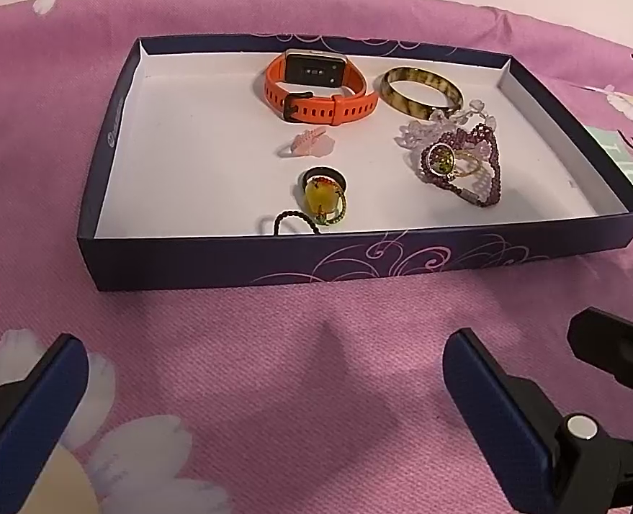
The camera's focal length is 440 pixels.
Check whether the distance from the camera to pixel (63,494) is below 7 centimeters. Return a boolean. False
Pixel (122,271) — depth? 15.8 centimeters.
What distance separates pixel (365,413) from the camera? 15.2 centimeters.
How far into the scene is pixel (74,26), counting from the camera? 28.9 centimeters.
